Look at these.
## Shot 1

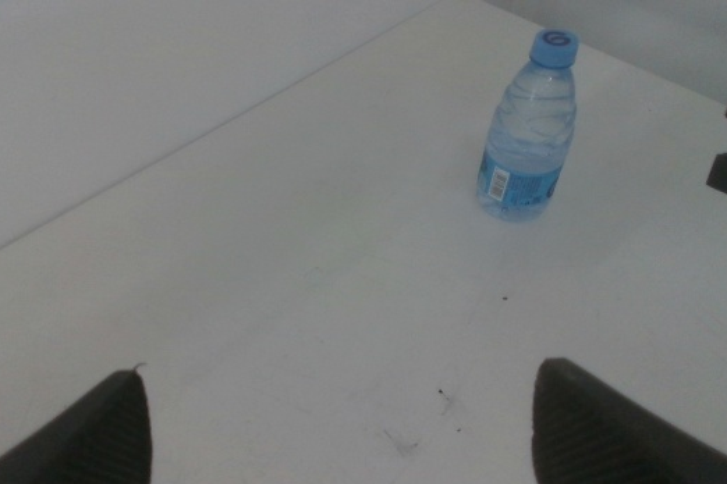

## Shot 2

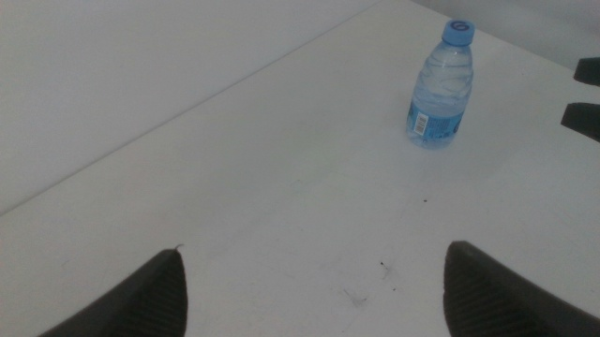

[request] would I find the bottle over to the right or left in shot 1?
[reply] right
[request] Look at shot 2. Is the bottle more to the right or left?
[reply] right
